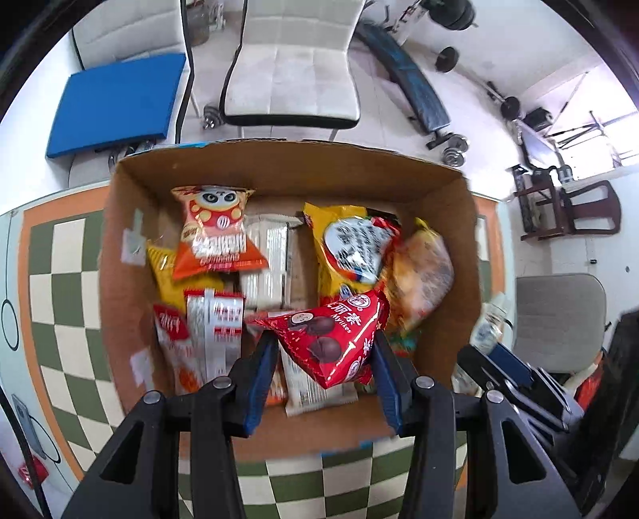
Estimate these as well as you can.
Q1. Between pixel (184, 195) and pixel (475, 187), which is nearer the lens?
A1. Comparing pixel (475, 187) and pixel (184, 195), the smaller distance from the camera belongs to pixel (184, 195).

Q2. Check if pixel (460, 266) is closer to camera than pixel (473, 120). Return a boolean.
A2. True

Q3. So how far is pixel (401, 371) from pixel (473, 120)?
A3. Taking depth into account, pixel (401, 371) and pixel (473, 120) are 2.155 meters apart.

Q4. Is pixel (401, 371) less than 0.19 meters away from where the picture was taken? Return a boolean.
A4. True

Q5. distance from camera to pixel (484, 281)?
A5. Seen from the camera, pixel (484, 281) lies at a depth of 0.353 meters.

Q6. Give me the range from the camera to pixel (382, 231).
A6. From where the picture was taken, pixel (382, 231) is about 0.256 meters away.

